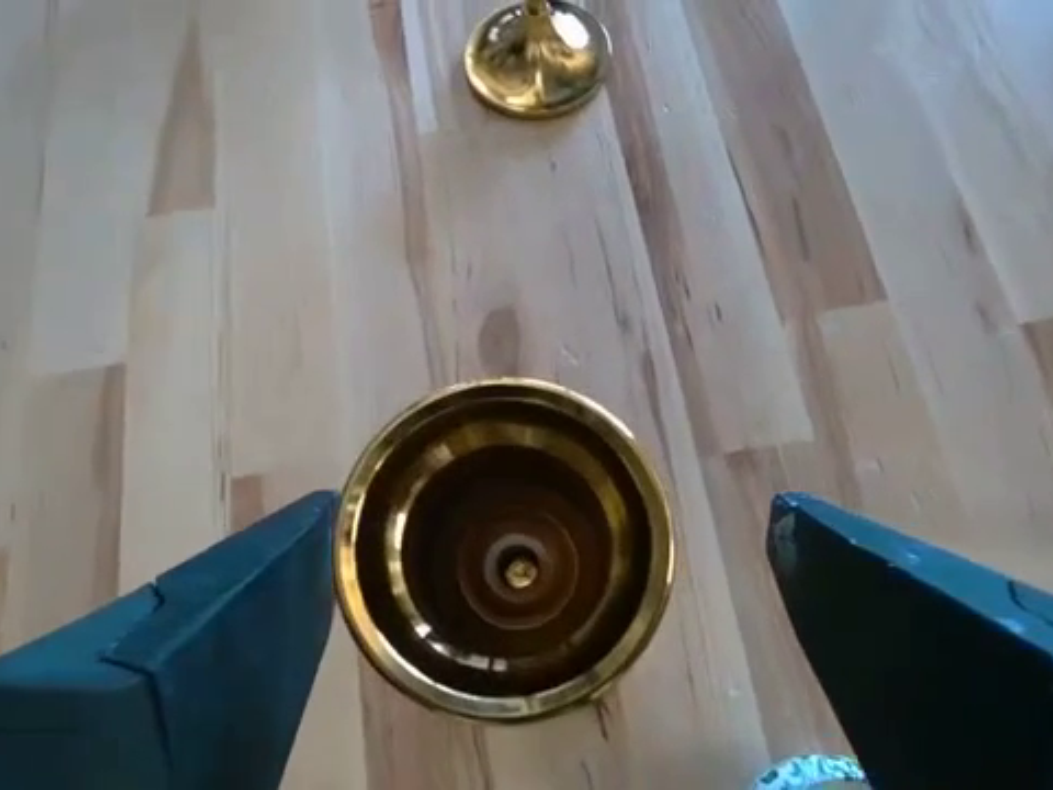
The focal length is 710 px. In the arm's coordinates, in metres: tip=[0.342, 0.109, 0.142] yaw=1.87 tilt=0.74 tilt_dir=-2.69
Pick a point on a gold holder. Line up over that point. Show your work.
Gold holder: at (540, 44)
Where the gripper would land: (592, 606)
Error right in the image ≈ -0.012 m
Error up in the image ≈ 0.239 m
Image right, in the arm's axes = (cos(yaw), sin(yaw)) = (cos(1.87), sin(1.87)) = (-0.295, 0.956)
Image up, in the arm's axes = (-sin(yaw), cos(yaw)) = (-0.956, -0.295)
Move = error right × image right + error up × image up = -0.012 × (-0.295, 0.956) + 0.239 × (-0.956, -0.295) = (-0.225, -0.082) m
New position = tip + move = (0.342, 0.109) + (-0.225, -0.082) = (0.117, 0.027) m
Distance to move = √((-0.225)² + (-0.082)²) = 0.239 m
Lined up to begin with (within 0.02 m)? 0.239 ≥ 0.02, so no
